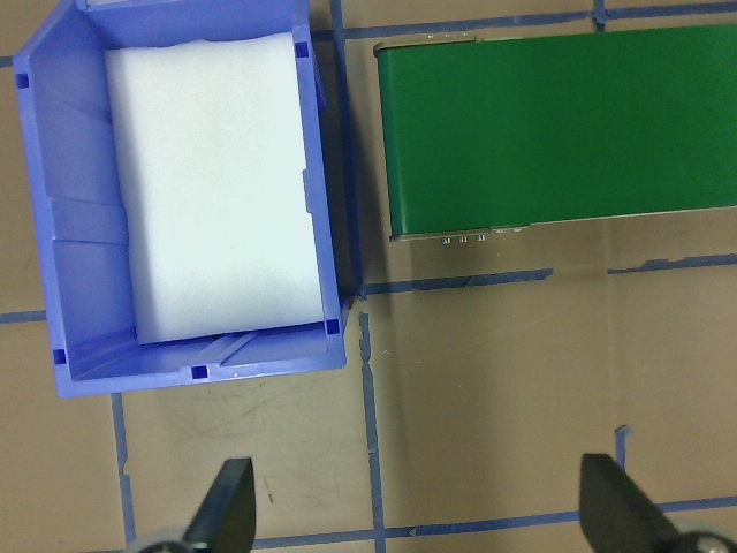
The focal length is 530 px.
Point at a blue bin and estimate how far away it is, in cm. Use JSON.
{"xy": [98, 356], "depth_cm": 41.0}
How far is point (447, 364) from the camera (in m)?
0.509
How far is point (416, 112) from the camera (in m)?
0.426
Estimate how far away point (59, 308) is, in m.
0.373
